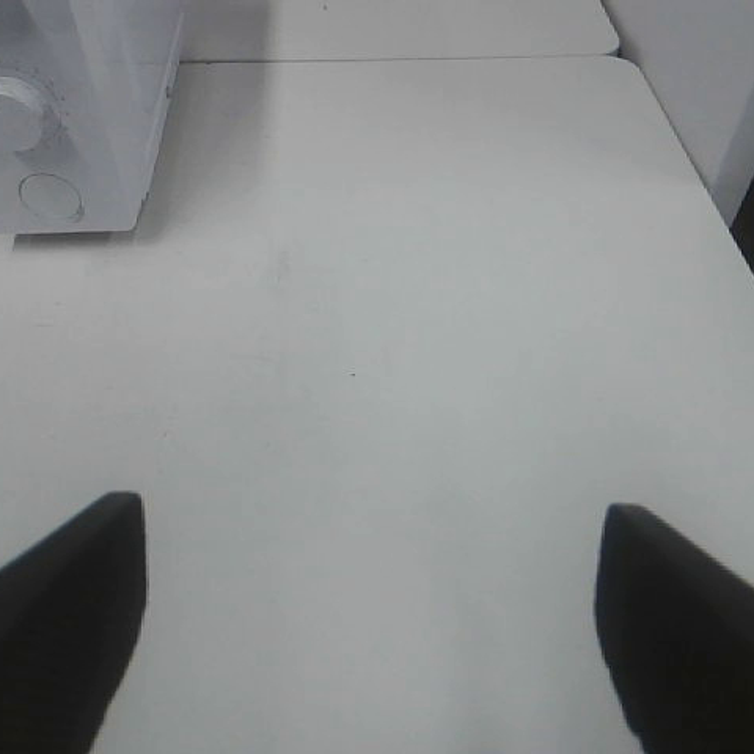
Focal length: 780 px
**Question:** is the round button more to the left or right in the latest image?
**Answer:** Left.

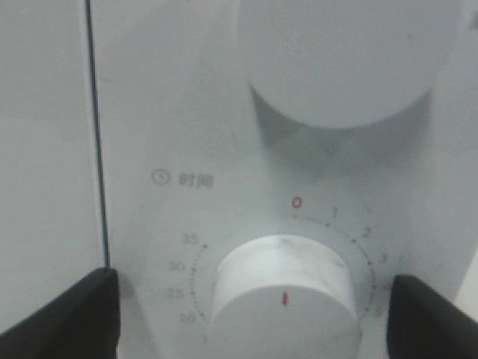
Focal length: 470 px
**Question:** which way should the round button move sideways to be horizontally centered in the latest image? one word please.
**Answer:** Left.

